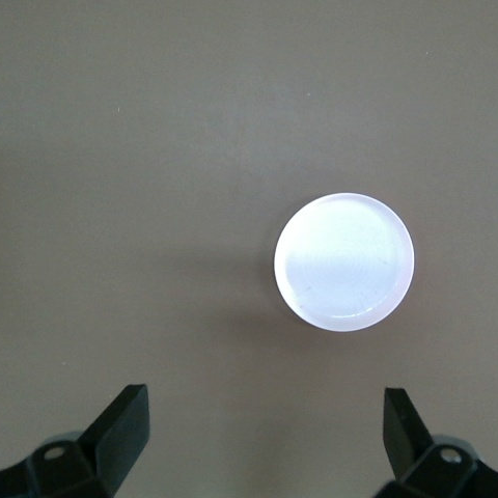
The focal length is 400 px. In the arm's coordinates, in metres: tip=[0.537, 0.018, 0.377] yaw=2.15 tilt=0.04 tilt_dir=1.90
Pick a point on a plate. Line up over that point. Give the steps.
Plate: at (342, 265)
Spot straight below the gripper: (275, 261)
Gap right in the picture ≈ 0.091 m
Gap up in the picture ≈ -0.008 m
Picture right, in the arm's axes = (cos(yaw), sin(yaw)) = (cos(2.15), sin(2.15)) = (-0.547, 0.837)
Picture up, in the arm's axes = (-sin(yaw), cos(yaw)) = (-0.837, -0.547)
Move = gap right * picture right + gap up * picture up = 0.091 * (-0.547, 0.837) + (-0.008) * (-0.837, -0.547) = (-0.043, 0.081) m
New position = tip + move = (0.537, 0.018) + (-0.043, 0.081) = (0.494, 0.099) m
Length of the move = sqrt((-0.043)^2 + 0.081^2) = 0.092 m
Already lined up (within 0.02 m)? 0.092 >= 0.02, so no
